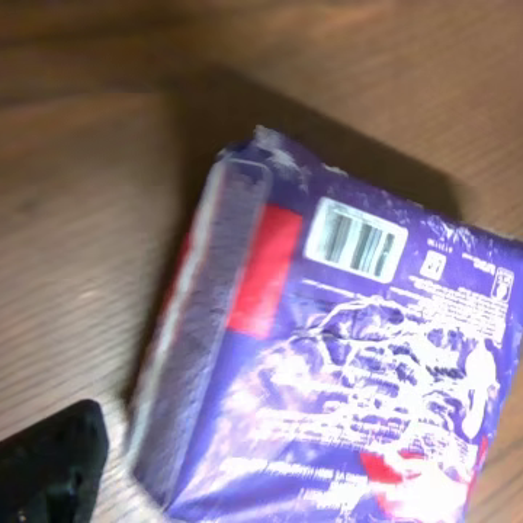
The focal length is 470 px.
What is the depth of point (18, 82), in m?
0.148
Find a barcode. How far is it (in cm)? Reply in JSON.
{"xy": [356, 240], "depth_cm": 14.3}
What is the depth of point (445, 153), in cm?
21.8
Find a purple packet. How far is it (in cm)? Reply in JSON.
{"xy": [330, 368], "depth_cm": 14.4}
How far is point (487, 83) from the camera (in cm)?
22.1
